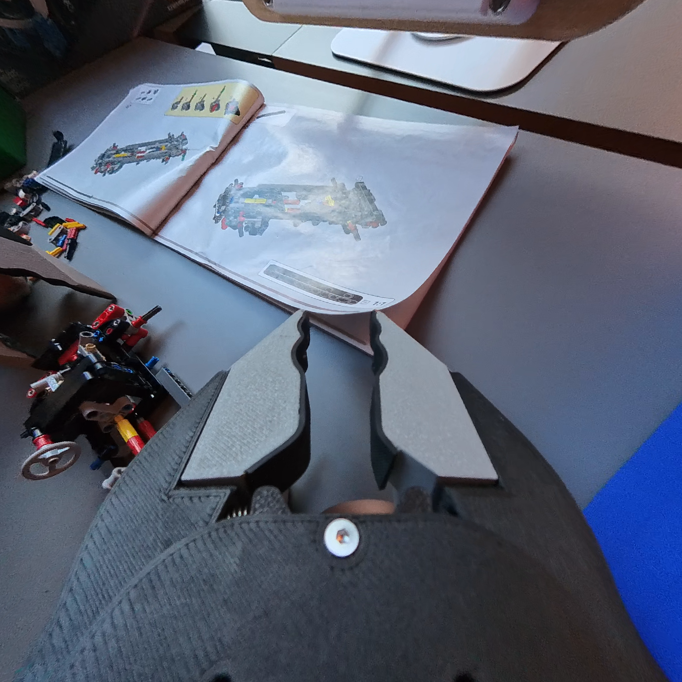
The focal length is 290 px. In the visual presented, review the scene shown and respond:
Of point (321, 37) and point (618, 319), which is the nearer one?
point (618, 319)

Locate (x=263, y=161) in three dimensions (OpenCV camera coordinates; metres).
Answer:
(-0.075, -0.173, 0.275)

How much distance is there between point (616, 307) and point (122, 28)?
793 millimetres

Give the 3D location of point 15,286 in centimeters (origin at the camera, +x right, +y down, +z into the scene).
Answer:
(-31.5, -5.2, 27.7)

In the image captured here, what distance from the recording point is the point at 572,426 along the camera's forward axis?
141 millimetres

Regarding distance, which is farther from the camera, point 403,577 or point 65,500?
point 65,500

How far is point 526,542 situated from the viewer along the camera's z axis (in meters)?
0.053

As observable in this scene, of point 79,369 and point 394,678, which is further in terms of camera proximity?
point 79,369

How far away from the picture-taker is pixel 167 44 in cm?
44.9

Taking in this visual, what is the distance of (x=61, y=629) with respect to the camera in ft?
0.140

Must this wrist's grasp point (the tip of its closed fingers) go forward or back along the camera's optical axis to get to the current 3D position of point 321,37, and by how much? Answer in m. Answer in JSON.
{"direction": "forward", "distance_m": 0.188}

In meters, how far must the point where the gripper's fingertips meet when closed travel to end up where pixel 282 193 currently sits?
0.160

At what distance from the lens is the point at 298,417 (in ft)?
0.254

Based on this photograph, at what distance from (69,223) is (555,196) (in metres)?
0.466

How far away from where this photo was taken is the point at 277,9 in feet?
0.782

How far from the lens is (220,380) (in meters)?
0.090

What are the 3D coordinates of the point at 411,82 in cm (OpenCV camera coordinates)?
(6.6, -24.4, 27.0)

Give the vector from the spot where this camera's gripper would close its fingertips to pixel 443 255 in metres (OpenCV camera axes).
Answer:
(0.069, -0.043, 0.038)

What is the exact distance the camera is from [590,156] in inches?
7.61

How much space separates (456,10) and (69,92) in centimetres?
64.1

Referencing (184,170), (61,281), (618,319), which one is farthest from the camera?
(184,170)

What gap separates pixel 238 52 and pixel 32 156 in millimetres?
341

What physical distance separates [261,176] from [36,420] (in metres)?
0.247

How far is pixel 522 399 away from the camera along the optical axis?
0.496 feet

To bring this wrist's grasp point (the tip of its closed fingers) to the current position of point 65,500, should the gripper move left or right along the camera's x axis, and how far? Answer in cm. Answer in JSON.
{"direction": "left", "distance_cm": 18.9}

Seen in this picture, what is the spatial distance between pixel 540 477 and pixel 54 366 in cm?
29.5

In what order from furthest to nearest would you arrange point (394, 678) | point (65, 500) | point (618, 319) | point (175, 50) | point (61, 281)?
point (175, 50), point (61, 281), point (65, 500), point (618, 319), point (394, 678)
